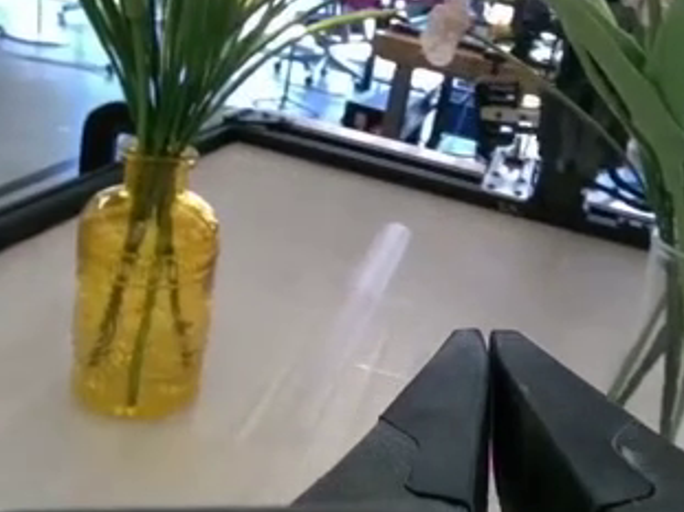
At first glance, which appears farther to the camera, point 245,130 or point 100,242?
point 245,130

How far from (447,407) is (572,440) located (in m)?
0.015

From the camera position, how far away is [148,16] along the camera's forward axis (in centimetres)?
29.5

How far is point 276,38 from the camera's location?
30.8 cm

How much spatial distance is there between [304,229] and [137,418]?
291mm

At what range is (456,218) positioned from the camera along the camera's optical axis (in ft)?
2.395

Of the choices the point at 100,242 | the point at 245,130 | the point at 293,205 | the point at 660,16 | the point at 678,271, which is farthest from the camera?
the point at 245,130

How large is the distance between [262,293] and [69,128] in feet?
10.311

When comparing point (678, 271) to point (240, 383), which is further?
point (240, 383)

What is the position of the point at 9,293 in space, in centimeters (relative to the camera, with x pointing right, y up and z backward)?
(-19.9, -2.2, -45.4)

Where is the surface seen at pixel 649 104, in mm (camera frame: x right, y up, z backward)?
(113, 56, -249)

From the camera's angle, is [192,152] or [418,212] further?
[418,212]

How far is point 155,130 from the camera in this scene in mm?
326

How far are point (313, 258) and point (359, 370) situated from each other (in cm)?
15.7

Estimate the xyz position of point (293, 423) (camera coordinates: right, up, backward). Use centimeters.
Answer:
(-2.5, -8.9, -38.6)

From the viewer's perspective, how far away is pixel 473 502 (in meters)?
0.061

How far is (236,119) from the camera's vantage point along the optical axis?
83.0cm

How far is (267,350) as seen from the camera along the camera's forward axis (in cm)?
44.5

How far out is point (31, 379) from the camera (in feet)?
1.256

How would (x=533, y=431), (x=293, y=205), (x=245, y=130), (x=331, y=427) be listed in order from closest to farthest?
(x=533, y=431) → (x=331, y=427) → (x=293, y=205) → (x=245, y=130)

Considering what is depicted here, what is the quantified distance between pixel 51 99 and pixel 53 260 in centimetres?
350.6

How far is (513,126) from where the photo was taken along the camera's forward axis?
61.4 cm
